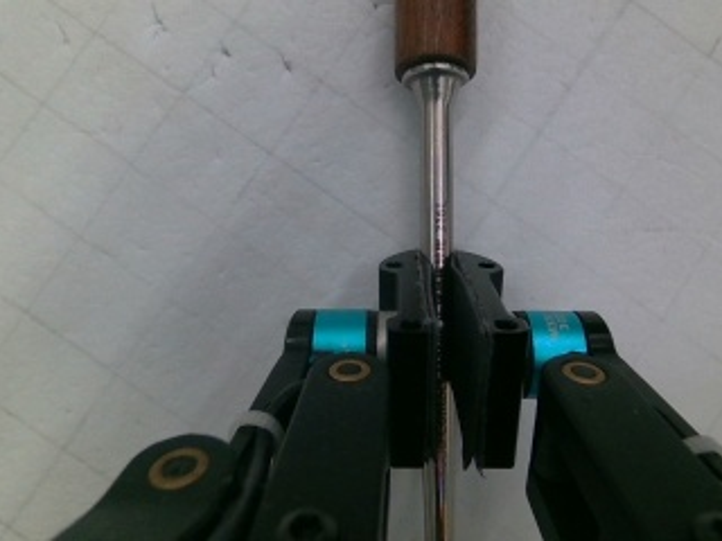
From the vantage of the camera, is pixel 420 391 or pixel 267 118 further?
pixel 267 118

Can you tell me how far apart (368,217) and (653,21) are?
8.2 cm

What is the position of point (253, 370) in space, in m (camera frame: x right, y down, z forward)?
(-0.024, 0.022, 0.111)

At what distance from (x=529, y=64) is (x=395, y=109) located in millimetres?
33

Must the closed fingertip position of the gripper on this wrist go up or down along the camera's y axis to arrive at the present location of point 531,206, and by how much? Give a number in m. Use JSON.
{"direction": "up", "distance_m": 0.022}

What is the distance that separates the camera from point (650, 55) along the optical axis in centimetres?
11.2

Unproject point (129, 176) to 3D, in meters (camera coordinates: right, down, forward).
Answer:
(-0.052, -0.021, 0.112)

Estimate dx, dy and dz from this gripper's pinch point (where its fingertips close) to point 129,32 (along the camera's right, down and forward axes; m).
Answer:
(-0.068, -0.061, 0.000)

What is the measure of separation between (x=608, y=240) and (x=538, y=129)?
30mm

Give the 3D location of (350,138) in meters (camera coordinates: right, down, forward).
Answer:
(-0.002, -0.030, 0.112)

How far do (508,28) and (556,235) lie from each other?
0.050 meters

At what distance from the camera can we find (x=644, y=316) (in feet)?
0.361

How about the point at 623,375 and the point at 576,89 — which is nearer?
the point at 623,375

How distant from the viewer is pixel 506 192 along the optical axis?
0.111m

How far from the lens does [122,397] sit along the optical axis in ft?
0.364

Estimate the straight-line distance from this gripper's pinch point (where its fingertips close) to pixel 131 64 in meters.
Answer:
0.087

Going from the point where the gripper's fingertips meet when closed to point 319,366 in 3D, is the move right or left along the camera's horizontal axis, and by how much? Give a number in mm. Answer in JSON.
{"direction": "left", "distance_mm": 22}

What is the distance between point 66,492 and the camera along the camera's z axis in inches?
4.35

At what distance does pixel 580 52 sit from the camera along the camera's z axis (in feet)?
0.366

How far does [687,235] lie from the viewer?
11.0cm

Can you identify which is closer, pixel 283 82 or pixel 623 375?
pixel 623 375

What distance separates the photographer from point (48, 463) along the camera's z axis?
0.364 ft

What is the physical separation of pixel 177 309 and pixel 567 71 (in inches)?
4.14

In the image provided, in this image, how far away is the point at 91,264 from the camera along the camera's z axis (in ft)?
0.367

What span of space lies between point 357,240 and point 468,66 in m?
0.044
